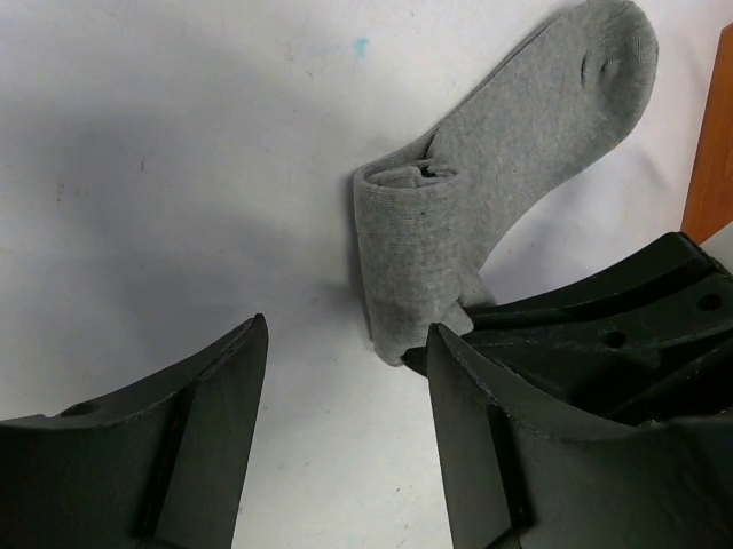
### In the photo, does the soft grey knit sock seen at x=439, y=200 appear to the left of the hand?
No

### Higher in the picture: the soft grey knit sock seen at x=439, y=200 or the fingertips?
The soft grey knit sock seen at x=439, y=200

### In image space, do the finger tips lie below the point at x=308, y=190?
Yes

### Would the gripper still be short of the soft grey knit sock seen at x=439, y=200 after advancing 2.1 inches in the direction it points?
No

